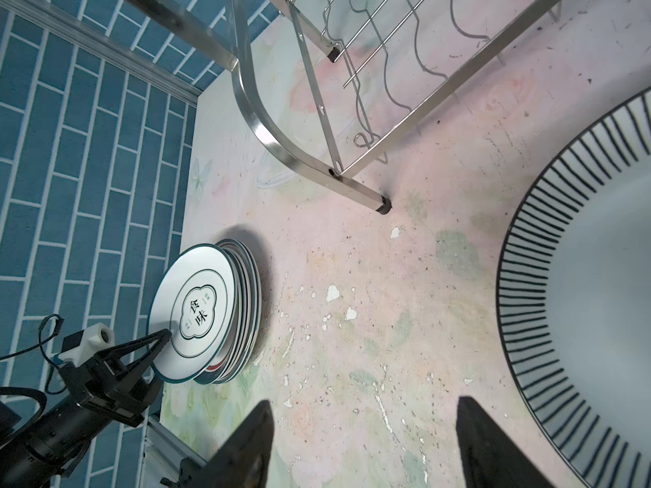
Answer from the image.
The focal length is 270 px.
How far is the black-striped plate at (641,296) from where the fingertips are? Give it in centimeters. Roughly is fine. 17
